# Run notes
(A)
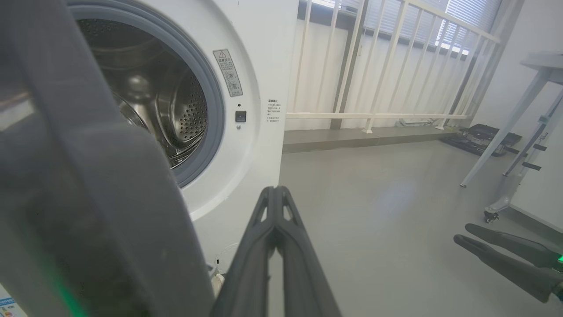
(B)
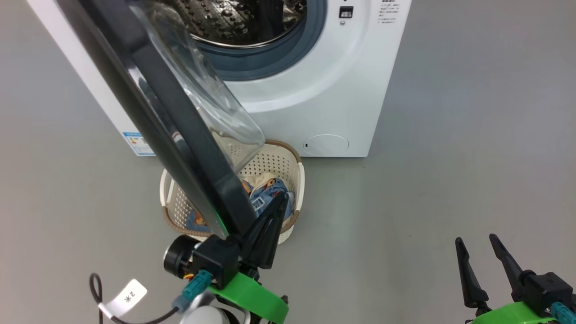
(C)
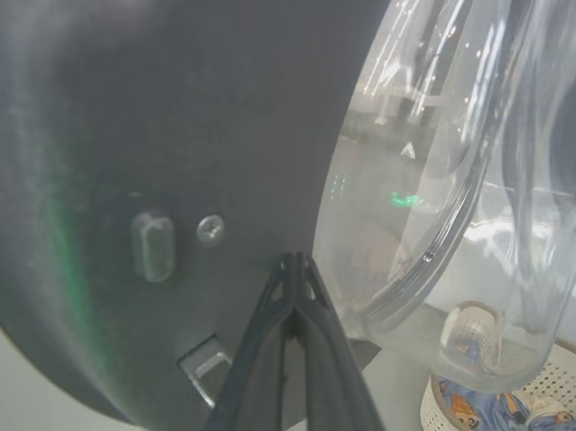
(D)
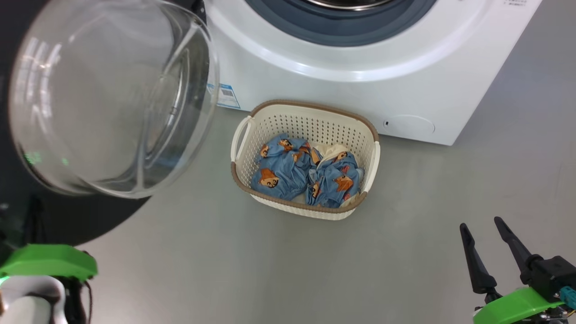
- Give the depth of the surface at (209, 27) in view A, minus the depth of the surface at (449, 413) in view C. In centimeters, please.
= -9
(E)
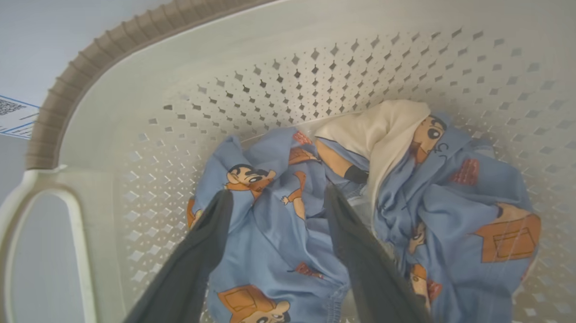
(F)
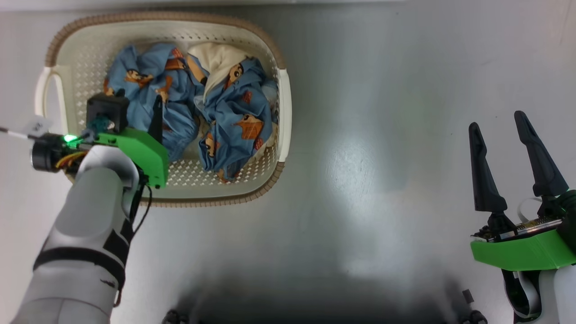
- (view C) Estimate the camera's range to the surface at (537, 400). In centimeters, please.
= 44
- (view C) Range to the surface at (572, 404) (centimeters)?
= 42
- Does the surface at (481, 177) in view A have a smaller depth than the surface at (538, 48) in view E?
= no
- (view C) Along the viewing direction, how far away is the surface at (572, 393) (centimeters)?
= 43
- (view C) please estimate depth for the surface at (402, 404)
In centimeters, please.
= 49
